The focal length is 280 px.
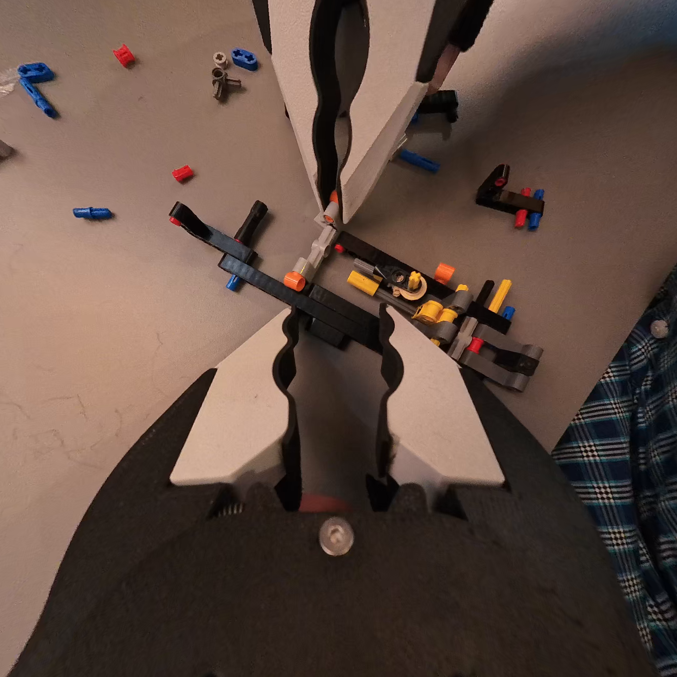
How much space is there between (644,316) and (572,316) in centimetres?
4.6

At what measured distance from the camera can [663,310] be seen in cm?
15.9

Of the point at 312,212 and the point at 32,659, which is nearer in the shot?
the point at 32,659

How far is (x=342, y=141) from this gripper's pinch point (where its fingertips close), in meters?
0.103

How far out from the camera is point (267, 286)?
149 mm

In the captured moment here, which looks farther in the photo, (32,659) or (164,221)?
(164,221)

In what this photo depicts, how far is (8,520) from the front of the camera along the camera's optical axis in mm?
134

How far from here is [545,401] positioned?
0.515 feet

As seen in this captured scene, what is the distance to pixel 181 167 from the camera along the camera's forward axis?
16.1 centimetres

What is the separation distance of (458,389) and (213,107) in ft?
0.667

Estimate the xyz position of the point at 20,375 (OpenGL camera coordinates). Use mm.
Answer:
(-159, -19, -142)

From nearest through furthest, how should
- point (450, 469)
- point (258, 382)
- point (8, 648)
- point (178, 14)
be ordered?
1. point (450, 469)
2. point (258, 382)
3. point (8, 648)
4. point (178, 14)

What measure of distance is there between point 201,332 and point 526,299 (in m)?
0.183

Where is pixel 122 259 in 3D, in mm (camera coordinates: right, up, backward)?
(-116, 42, -153)

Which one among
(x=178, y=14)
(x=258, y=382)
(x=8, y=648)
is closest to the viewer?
(x=258, y=382)

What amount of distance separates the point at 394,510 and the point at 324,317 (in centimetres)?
10.4

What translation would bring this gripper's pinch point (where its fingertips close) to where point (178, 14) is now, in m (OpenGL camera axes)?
(-0.097, 0.181, -0.021)

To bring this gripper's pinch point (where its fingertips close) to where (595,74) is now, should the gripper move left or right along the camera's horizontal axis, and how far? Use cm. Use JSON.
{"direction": "right", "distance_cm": 16.8}

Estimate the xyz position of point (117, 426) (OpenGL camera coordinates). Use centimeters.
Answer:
(-11.0, -4.4, -14.2)

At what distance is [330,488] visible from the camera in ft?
0.475

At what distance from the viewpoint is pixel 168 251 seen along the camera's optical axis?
0.155 metres

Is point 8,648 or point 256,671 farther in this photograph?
point 8,648

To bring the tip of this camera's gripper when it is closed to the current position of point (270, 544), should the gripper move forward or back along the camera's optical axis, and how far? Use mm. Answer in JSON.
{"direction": "back", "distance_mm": 104}

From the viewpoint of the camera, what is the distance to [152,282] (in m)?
0.152

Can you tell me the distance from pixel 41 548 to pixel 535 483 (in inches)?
8.14

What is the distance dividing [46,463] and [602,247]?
0.323 m

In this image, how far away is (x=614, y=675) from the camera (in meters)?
0.036
